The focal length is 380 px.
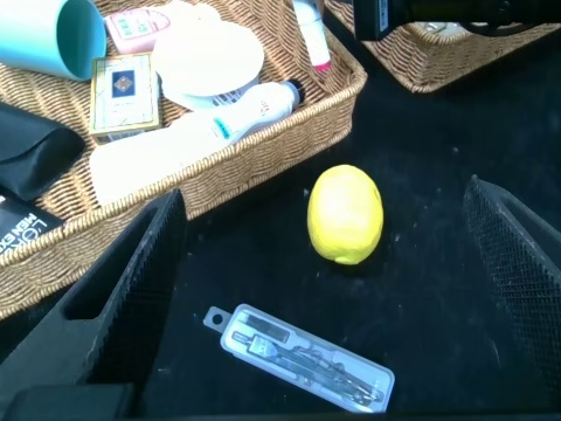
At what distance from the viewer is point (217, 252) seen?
32.3cm

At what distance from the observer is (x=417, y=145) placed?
0.376 m

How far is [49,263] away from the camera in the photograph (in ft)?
0.903

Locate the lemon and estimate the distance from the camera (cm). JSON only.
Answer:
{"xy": [345, 214], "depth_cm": 27.8}

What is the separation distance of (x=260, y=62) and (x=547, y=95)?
1.059 ft

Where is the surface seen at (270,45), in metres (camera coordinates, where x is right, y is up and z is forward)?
(-0.011, 0.188, 0.429)

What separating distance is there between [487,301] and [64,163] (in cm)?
38.4

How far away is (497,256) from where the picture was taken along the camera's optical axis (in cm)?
10.5

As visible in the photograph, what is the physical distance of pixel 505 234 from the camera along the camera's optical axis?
100mm

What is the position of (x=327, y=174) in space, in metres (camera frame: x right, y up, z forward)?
(0.038, 0.028, 0.299)

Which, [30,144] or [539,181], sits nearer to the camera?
[30,144]

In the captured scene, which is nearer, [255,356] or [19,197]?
[255,356]

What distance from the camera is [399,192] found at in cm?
35.0

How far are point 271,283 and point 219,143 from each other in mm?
122

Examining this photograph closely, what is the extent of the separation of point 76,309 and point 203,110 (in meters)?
0.273

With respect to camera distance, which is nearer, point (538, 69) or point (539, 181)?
point (539, 181)

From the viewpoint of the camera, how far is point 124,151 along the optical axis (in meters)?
0.326

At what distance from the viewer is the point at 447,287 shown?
0.308m
